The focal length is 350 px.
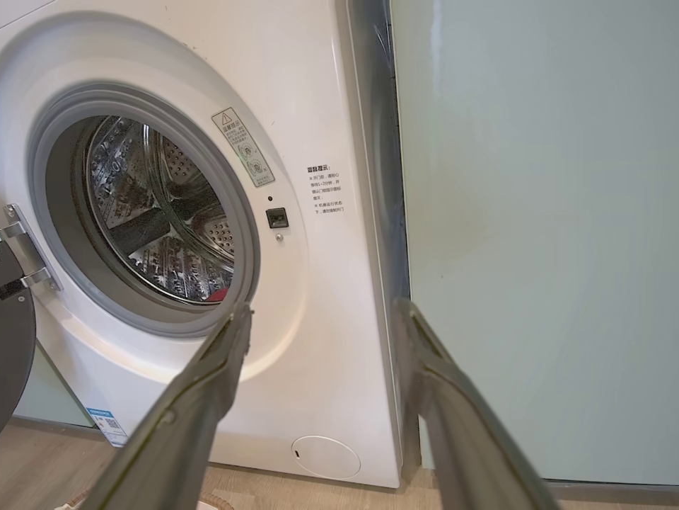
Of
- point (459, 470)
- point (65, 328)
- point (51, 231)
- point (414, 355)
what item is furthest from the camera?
point (65, 328)

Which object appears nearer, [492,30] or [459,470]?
[459,470]

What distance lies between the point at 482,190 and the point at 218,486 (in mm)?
659

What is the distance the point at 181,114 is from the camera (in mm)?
343

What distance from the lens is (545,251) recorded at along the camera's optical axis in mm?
334

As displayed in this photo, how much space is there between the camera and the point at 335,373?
44.9cm

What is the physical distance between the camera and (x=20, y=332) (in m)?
0.465

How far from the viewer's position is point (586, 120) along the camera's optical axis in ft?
0.919

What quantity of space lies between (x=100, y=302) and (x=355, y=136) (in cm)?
45.9

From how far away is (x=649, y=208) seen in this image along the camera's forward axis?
11.93 inches

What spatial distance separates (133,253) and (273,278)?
0.334 metres

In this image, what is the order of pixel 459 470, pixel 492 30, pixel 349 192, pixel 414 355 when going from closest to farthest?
1. pixel 459 470
2. pixel 414 355
3. pixel 492 30
4. pixel 349 192

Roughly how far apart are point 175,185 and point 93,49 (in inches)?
15.73

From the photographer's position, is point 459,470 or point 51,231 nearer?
point 459,470

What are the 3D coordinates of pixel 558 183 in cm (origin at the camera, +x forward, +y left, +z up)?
(30.5, -18.7, 6.1)

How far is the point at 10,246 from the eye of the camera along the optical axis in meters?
0.449

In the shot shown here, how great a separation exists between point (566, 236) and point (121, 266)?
0.609 m

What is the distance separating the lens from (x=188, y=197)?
27.87 inches

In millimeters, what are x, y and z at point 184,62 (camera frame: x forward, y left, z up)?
(313, 146, 181)

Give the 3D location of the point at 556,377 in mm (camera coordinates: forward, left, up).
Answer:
(399, -243, -138)

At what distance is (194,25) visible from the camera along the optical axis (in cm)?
28.7

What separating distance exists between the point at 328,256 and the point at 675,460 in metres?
0.498

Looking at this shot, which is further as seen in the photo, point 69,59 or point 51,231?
point 51,231
